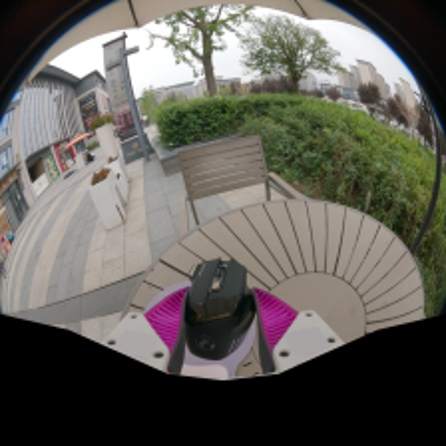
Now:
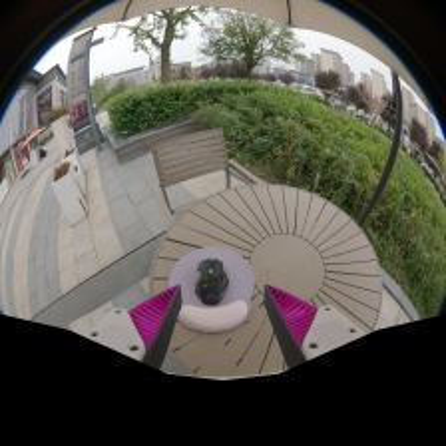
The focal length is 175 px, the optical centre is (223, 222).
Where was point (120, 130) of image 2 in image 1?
[166, 142]
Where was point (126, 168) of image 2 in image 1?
[171, 180]
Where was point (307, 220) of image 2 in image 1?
[355, 252]
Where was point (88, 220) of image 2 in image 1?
[124, 227]
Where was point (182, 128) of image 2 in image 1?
[229, 142]
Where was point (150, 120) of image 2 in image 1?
[196, 132]
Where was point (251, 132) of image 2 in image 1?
[300, 146]
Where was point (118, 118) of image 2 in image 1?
[163, 129]
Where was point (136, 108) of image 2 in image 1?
[181, 120]
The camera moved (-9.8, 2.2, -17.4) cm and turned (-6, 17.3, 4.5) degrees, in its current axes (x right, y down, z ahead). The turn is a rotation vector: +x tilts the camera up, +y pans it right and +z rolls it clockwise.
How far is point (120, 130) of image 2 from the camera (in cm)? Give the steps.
Same point in image 1: (166, 142)
Lens distortion: too large to triangulate
Depth ~ 247.3 cm
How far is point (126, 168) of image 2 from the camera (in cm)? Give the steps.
Same point in image 1: (171, 180)
Lens distortion: too large to triangulate
Depth ~ 243.0 cm
